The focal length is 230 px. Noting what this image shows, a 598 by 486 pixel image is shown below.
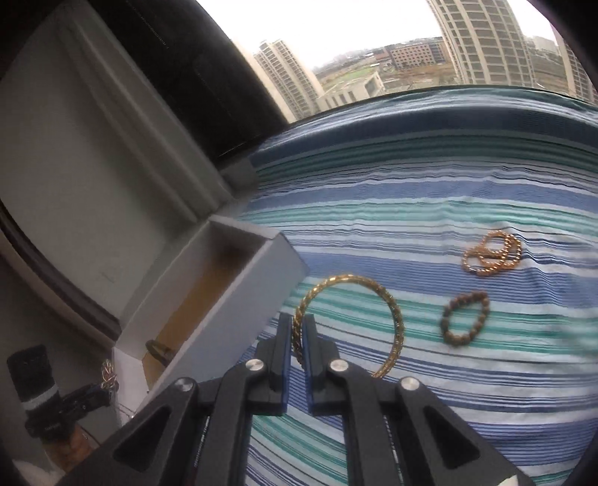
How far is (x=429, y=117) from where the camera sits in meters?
0.373

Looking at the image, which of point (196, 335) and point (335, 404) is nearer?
point (335, 404)

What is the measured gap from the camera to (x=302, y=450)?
21.4cm

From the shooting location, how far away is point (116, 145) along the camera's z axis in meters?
0.748

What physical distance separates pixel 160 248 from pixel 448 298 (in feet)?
3.816

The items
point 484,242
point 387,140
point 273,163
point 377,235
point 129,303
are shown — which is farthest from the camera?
point 129,303

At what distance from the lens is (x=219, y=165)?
929 mm

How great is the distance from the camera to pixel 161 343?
1.662 feet

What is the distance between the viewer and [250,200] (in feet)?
2.533

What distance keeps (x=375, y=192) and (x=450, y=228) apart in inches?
7.64

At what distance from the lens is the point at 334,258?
15.75 inches

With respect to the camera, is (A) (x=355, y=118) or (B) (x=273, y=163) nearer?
(A) (x=355, y=118)

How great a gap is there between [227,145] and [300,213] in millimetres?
630

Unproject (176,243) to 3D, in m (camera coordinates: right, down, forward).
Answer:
(-0.530, -0.068, 0.938)

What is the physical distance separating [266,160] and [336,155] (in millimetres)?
259

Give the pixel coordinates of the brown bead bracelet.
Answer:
(465, 318)

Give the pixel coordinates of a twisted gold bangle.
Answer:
(351,322)

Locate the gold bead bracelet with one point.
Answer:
[492, 252]

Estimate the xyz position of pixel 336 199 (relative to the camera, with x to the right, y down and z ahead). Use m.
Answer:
(0.095, -0.137, 0.514)

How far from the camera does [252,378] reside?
7.4cm
